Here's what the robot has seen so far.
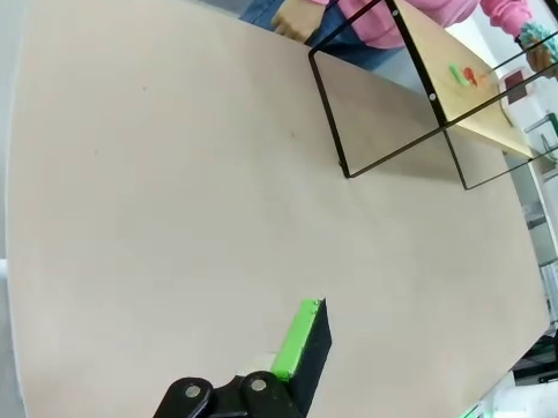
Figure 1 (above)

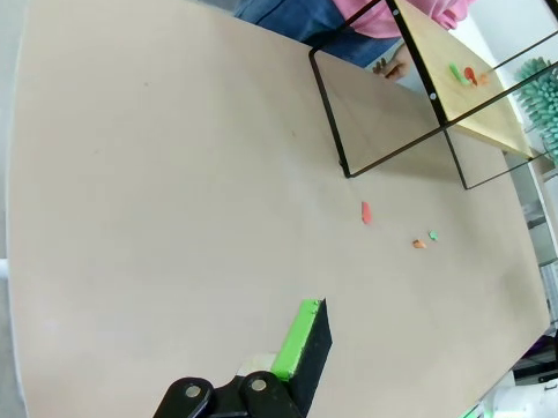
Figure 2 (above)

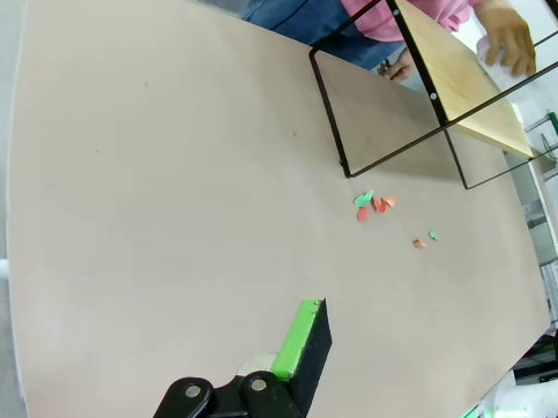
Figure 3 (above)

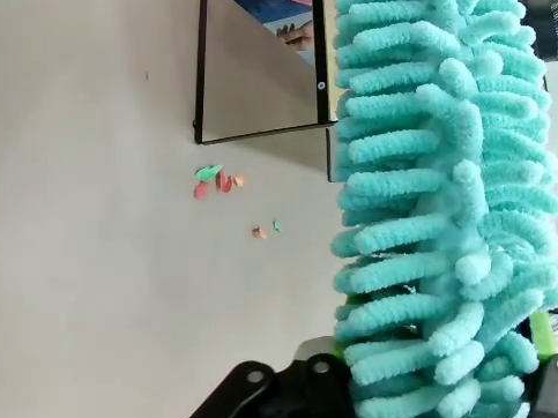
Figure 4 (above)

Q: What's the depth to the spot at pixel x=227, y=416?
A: 8.6 centimeters
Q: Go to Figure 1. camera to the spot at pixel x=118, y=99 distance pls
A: 41.8 centimeters
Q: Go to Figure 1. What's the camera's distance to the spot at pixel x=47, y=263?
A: 30.1 centimeters
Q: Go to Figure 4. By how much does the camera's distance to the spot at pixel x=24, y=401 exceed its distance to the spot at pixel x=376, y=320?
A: 18.8 centimeters
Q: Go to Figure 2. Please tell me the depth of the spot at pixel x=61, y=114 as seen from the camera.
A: 36.1 centimeters
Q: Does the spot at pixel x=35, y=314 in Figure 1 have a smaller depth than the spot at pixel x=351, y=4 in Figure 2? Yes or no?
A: Yes
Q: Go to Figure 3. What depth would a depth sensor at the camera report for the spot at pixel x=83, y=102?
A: 38.3 centimeters
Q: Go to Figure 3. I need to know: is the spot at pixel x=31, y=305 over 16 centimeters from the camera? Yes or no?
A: Yes
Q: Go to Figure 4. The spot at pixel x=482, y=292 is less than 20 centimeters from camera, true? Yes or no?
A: Yes
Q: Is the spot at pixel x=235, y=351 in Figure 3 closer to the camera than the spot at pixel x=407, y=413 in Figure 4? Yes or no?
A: No
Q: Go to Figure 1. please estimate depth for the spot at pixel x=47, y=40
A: 36.8 centimeters
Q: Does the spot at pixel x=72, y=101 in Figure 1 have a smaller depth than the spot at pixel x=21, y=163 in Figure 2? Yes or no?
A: No
